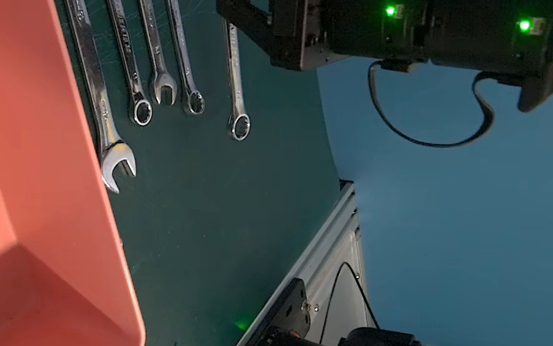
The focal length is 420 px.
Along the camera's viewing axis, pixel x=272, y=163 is 470 millimeters out.
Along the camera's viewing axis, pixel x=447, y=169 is 619 millimeters out.
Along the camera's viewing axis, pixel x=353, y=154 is 652 millimeters out.
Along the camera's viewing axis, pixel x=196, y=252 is 369 millimeters out.
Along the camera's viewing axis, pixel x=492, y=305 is 695 millimeters out.
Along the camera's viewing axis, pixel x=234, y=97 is 394 millimeters out.
